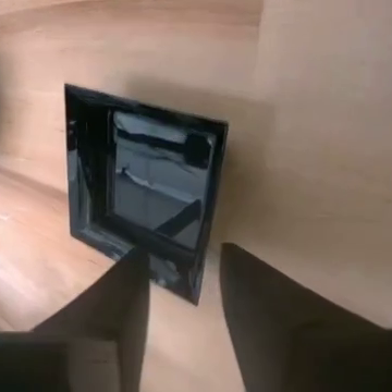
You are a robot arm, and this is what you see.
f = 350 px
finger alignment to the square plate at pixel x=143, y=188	Left: 1.4 cm and up: 1.6 cm
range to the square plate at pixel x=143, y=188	12.2 cm
